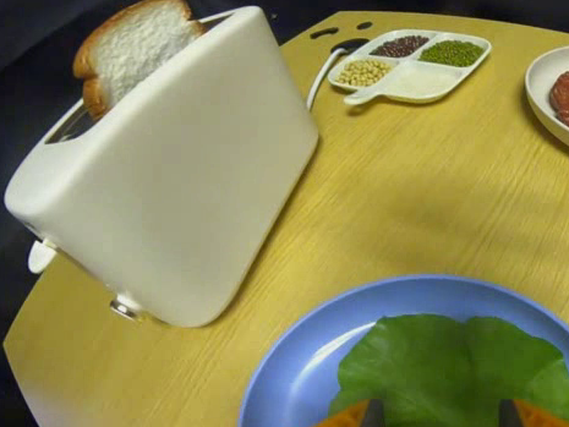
the blue plate located at [289, 379] distance to camera:
21.5 cm
the point at [241, 273] depth value:
28.6 cm
farthest of the white toaster located at [173, 171] and the point at [306, 83]:
the point at [306, 83]
measured depth of the point at [202, 26]:
25.3 cm
depth to the point at [197, 415]:
25.4 cm
the point at [356, 129] range from camera:
37.3 cm
the point at [387, 59] depth estimate:
40.9 cm
